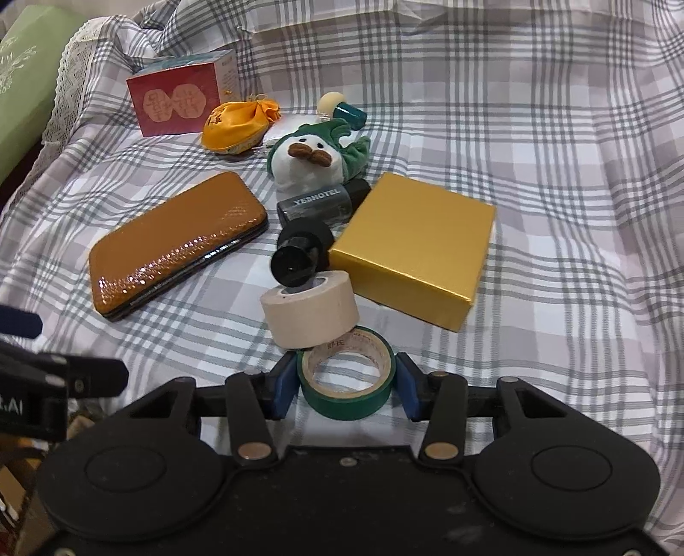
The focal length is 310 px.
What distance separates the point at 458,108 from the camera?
30.0cm

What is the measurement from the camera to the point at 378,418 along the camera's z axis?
148 millimetres

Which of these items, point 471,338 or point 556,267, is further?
point 556,267

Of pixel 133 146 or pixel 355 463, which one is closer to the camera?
pixel 355 463

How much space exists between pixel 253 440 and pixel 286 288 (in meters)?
0.11

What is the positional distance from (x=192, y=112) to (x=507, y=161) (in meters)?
0.36

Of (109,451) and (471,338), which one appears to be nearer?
(109,451)

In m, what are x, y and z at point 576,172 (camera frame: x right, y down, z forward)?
(0.222, -0.109, 0.247)

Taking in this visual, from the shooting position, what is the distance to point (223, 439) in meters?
0.14

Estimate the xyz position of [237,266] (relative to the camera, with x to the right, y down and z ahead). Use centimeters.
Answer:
(-8.0, -1.1, 21.5)

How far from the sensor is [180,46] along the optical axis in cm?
30.4

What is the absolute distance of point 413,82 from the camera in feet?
0.99

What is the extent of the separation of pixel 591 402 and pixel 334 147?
25.2 centimetres

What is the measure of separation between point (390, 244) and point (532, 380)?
114 millimetres

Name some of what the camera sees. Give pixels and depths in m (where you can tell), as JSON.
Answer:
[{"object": "beige tape roll", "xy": [310, 314], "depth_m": 0.149}, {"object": "green tape roll", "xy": [346, 385]}, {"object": "orange fabric pouch", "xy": [240, 124], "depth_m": 0.271}, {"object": "gold box", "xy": [415, 248], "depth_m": 0.178}]

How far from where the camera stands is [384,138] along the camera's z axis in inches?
12.20

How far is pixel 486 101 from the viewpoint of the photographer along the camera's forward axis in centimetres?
28.2

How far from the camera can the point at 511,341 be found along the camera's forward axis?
0.570ft
